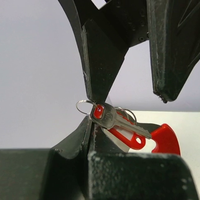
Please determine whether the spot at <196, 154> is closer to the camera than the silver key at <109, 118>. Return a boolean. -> false
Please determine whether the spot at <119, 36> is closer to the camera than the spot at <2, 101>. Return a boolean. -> true
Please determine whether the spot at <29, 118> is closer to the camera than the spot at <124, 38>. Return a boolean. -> false
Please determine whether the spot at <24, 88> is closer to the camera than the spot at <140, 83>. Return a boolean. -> true
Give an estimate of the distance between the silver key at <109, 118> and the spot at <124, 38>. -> ~7.6 centimetres
